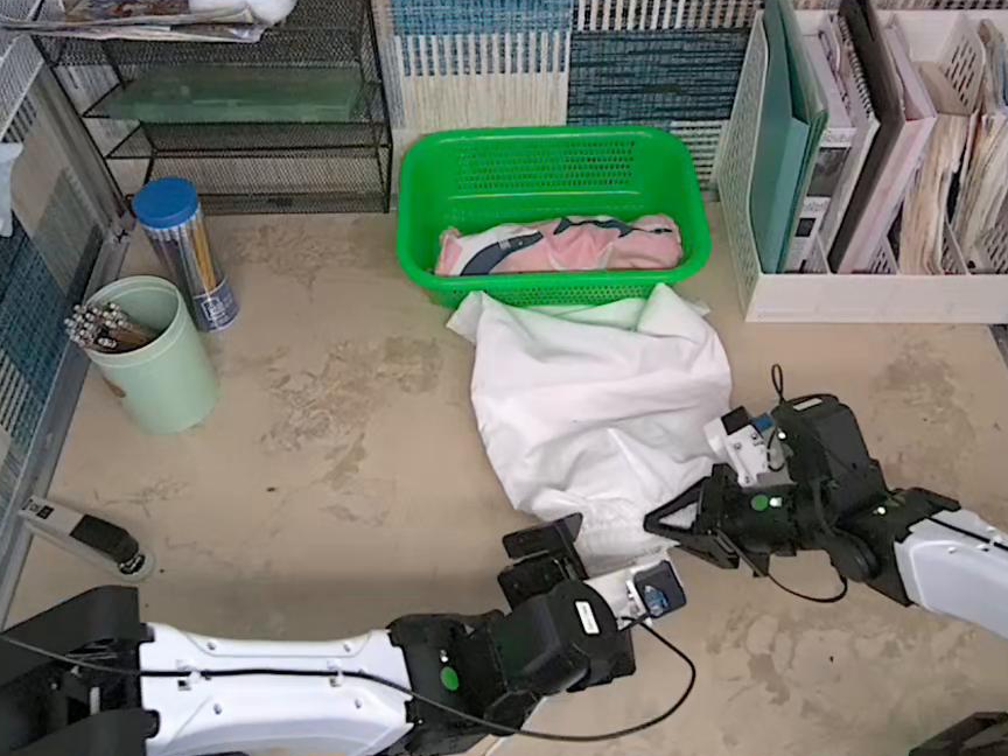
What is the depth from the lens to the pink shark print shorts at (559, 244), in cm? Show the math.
True size ≈ 29.6 cm
Opposite edges: (438, 249), (680, 238)
Size in the image = √((680 − 438)² + (249 − 238)²) = 242 px
Focal length ≈ 880 px
Depth = focal length × true size / size in the image = 880 × 29.6 / 242 = 107.6 cm
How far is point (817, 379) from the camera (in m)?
1.055
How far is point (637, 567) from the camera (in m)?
0.697
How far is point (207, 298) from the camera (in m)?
1.065
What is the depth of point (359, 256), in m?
1.170
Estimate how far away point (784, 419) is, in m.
0.724
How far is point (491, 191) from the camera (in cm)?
122.1
